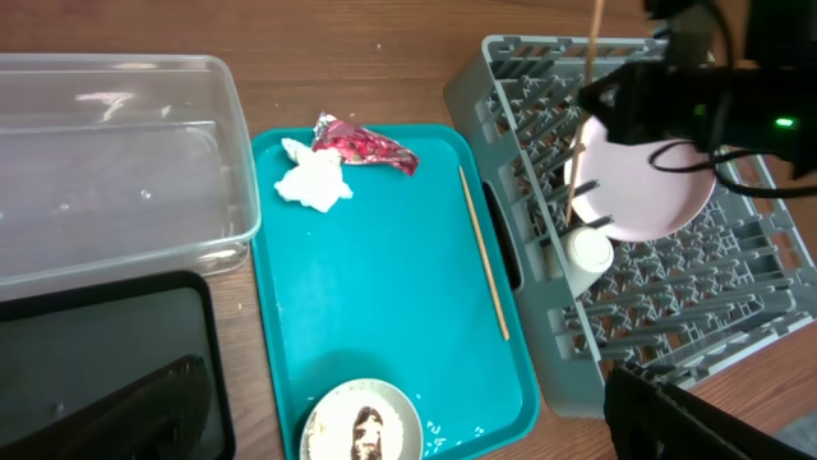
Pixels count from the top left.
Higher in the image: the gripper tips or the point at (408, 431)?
the gripper tips
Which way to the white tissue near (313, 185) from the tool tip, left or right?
left
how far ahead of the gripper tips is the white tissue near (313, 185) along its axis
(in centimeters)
37.4
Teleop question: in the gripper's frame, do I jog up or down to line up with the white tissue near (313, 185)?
down
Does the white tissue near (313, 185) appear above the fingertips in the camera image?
yes
